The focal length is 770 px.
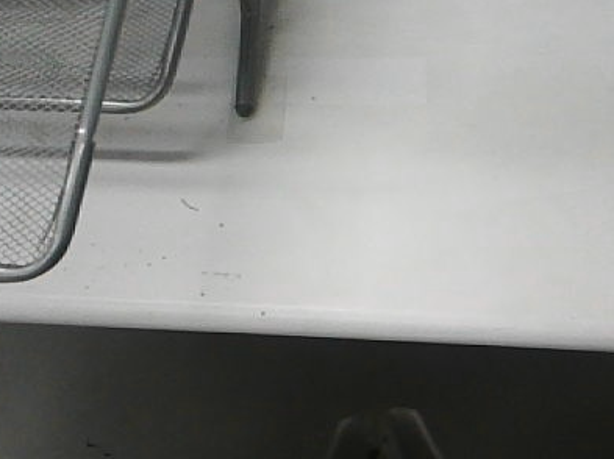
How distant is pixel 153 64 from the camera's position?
0.390 m

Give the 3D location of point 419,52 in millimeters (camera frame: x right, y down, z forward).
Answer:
(62, -97, 422)

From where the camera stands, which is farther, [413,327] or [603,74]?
[603,74]

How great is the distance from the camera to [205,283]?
1.259 ft

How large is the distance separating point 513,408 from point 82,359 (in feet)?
2.061

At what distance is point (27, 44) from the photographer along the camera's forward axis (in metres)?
0.444

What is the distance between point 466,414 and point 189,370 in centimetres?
38.7

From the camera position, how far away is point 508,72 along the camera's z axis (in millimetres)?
409

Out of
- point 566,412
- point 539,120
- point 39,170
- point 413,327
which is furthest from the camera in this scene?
point 566,412

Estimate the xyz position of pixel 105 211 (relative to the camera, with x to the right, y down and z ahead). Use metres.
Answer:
(-0.103, -0.009, 0.408)

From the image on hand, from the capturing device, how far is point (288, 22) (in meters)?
0.442

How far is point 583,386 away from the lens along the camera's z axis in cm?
93.2

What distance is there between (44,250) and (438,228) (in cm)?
18.4

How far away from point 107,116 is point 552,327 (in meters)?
0.259

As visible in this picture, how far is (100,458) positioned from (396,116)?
868 mm

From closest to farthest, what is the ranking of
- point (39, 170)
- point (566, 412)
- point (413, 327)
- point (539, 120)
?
point (413, 327) → point (539, 120) → point (39, 170) → point (566, 412)

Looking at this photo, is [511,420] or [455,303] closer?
[455,303]

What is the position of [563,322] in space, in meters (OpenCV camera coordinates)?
(0.119, 0.043, 0.350)

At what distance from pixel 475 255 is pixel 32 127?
0.248 meters

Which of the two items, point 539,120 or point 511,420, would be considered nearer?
point 539,120

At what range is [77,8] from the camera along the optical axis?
451 mm

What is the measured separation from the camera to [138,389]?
113.3cm

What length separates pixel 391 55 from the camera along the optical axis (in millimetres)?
424
